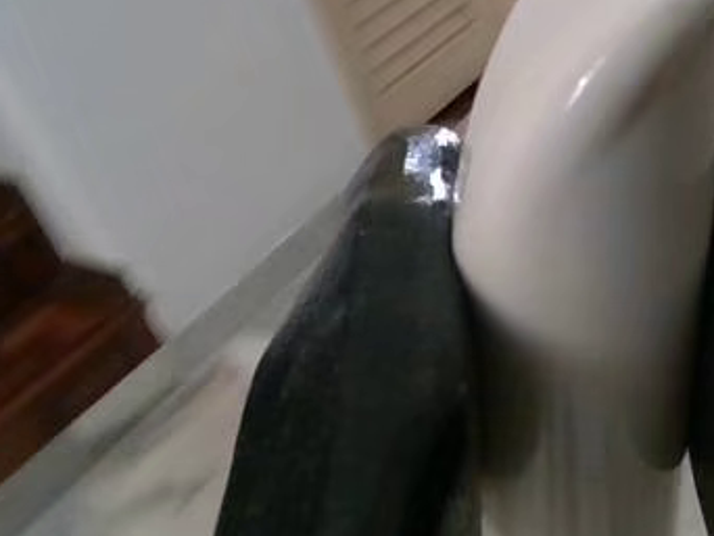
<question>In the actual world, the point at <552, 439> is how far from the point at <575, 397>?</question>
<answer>0.6 centimetres</answer>
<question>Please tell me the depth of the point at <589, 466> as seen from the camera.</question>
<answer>7.4 centimetres</answer>
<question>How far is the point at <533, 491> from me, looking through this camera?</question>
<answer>7.8 centimetres</answer>
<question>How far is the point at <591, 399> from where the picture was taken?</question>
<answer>6.9 centimetres</answer>
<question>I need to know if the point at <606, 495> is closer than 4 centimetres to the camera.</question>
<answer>No</answer>
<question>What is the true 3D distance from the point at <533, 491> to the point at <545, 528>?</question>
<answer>0.6 centimetres</answer>
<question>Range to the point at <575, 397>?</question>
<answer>6.9 centimetres</answer>
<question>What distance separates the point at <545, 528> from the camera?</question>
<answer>8.2 centimetres</answer>
